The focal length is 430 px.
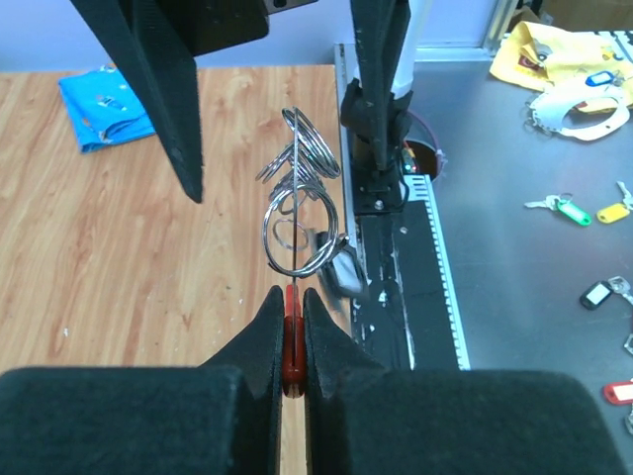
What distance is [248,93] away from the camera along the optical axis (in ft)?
2.493

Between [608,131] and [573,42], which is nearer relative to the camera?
[608,131]

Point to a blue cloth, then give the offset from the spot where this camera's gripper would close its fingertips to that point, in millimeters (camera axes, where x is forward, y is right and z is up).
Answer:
(104,99), offset (565, -357, 256)

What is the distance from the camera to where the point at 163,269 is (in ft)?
1.838

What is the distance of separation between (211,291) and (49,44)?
2.088ft

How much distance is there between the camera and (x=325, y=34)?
817 mm

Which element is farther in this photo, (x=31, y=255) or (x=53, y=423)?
(x=31, y=255)

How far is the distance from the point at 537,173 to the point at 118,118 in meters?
0.672

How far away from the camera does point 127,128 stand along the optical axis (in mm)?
695

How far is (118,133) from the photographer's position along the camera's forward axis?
68.5cm

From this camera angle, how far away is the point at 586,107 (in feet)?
2.403

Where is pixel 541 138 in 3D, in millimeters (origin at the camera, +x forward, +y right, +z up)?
(702, 361, 160)

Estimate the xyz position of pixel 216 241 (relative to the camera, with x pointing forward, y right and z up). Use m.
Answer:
(0.585, -0.140, -0.006)

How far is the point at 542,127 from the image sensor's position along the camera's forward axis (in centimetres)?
71.5

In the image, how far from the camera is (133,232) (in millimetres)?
593

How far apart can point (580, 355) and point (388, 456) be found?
57.6 centimetres

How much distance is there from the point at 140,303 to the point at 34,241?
0.646 feet

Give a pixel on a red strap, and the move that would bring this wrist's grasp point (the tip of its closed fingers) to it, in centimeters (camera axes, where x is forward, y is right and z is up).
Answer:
(294,336), offset (-5.2, 0.2, -0.3)

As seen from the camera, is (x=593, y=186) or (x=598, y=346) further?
(x=593, y=186)
